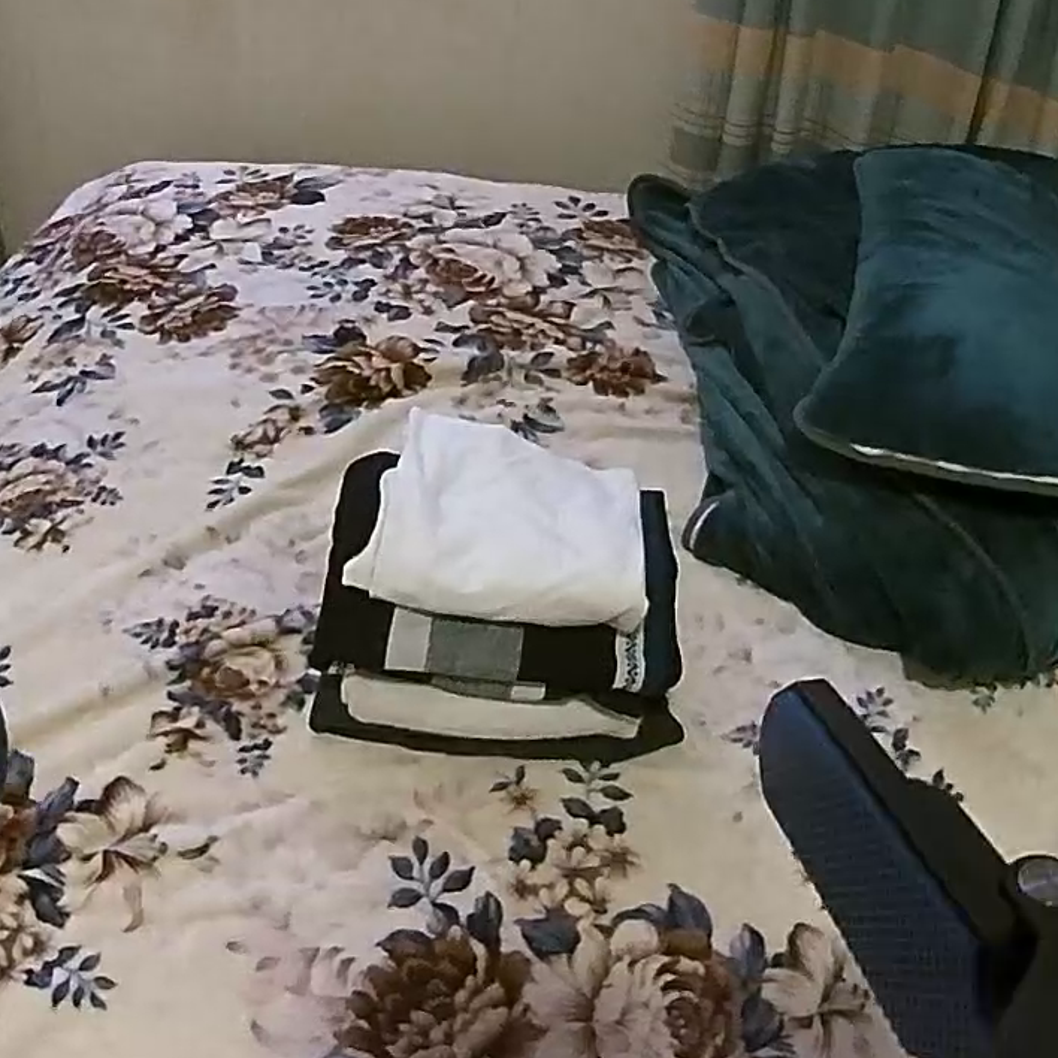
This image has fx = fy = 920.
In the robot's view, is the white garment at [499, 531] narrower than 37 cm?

Yep.

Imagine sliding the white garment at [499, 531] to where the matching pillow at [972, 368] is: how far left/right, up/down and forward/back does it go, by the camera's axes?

48.3 cm to the right; 13.6 cm up; 5.2 cm forward.

